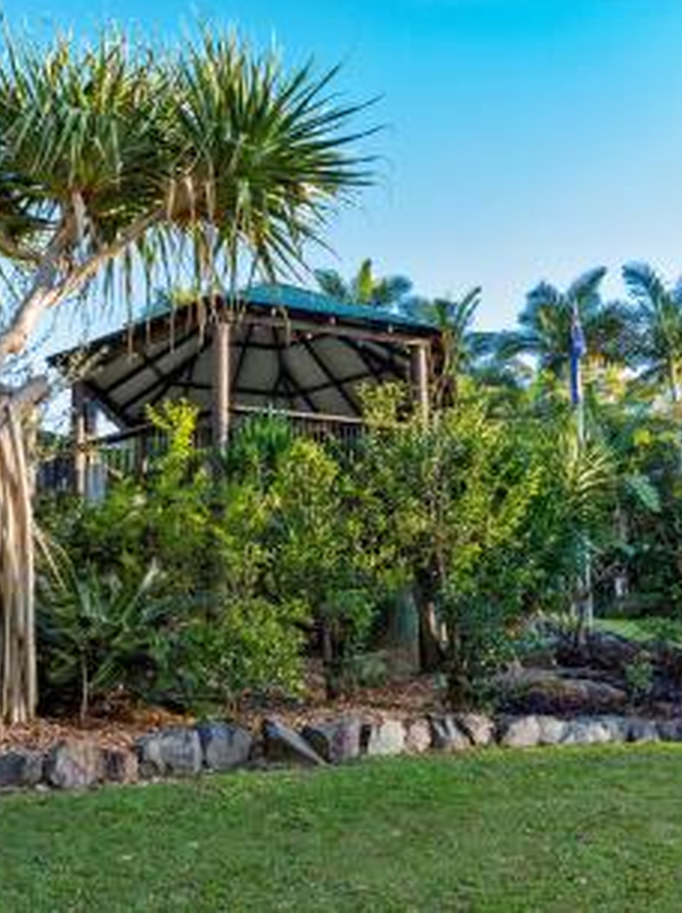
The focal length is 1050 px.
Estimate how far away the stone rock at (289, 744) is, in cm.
577.3
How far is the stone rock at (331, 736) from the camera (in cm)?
586.7
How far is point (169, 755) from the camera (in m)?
5.527
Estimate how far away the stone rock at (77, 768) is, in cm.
513.9
